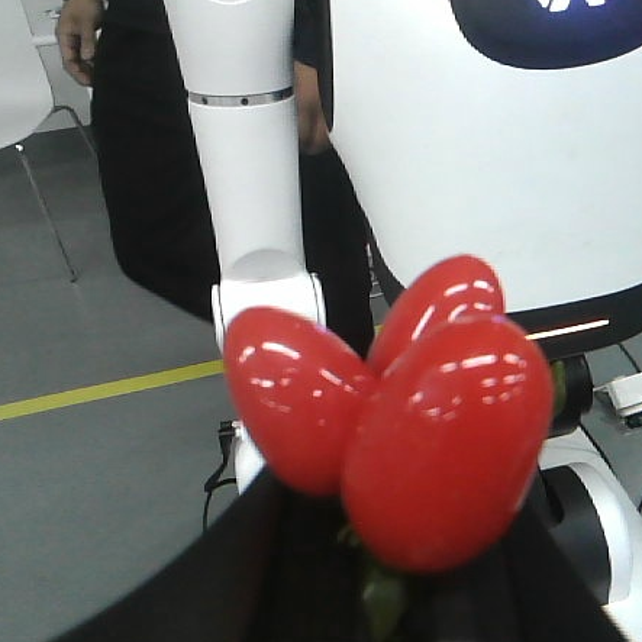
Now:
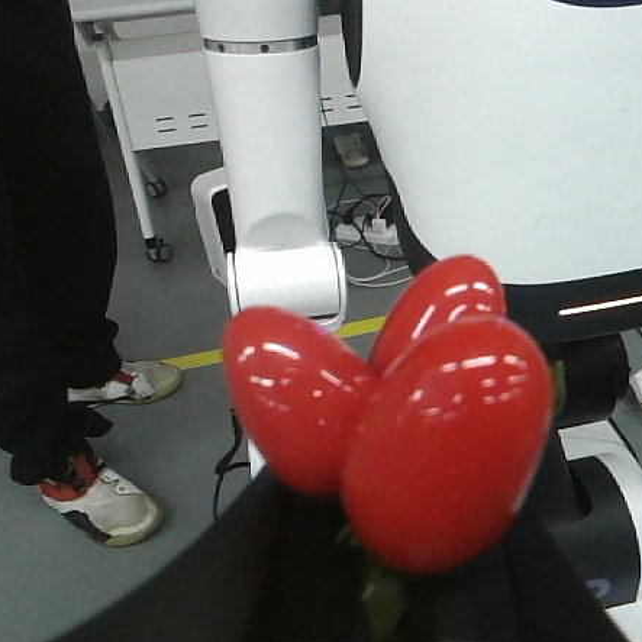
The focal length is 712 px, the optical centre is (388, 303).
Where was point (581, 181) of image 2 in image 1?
[536, 221]
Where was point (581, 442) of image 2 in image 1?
[556, 452]
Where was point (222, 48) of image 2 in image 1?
[205, 101]
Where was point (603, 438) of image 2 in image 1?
[577, 447]
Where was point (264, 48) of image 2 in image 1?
[244, 101]
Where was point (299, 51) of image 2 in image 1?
[276, 102]
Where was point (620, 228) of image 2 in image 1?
[574, 262]
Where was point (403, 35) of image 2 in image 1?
[371, 92]
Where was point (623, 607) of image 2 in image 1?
hidden
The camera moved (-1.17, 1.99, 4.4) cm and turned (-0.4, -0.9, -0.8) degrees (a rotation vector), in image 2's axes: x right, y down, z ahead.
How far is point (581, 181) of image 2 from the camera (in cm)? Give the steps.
Match in image 1: (536, 221)
Lens distortion: small
Corrected for the turn = (536, 221) rotated by (0.4, 0.9, 0.8) degrees = (549, 218)
Parallax in y = 218 − 181 = 37 px
Pixels from centre = 218 − 303 = -85 px
Depth = (focal length × move down − pixels from centre × move ahead) ÷ parallax = (712 × 1.99 − (-85) × 4.4) ÷ 37 = (1416.88 − (-374)) ÷ 37 = 1790.88 ÷ 37 = 48.4 cm
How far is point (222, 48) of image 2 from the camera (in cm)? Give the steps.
Match in image 1: (205, 101)
Lens distortion: small
Corrected for the turn = (205, 101) rotated by (0.4, 0.9, 0.8) degrees = (219, 94)
Parallax in y = 94 − 48 = 46 px
Pixels from centre = 94 − 303 = -209 px
Depth = (focal length × move down − pixels from centre × move ahead) ÷ parallax = (712 × 1.99 − (-209) × 4.4) ÷ 46 = (1416.88 − (-919.6)) ÷ 46 = 2336.48 ÷ 46 = 50.8 cm
